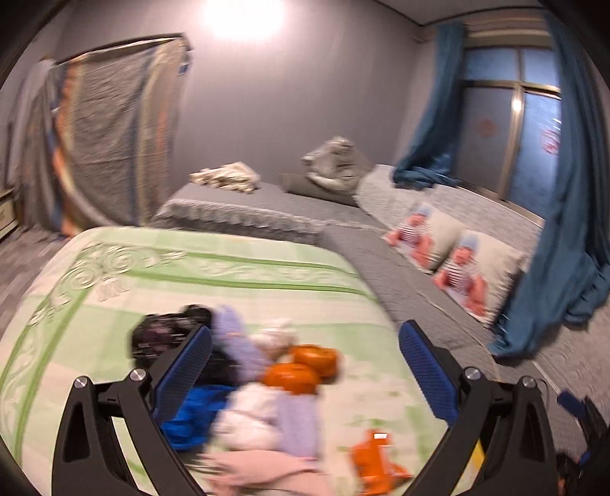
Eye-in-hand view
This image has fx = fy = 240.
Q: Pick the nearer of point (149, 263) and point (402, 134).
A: Point (149, 263)
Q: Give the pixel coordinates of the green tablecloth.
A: (229, 275)
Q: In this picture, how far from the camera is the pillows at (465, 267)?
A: 35.6 inches
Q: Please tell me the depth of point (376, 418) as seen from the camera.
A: 9.1 inches
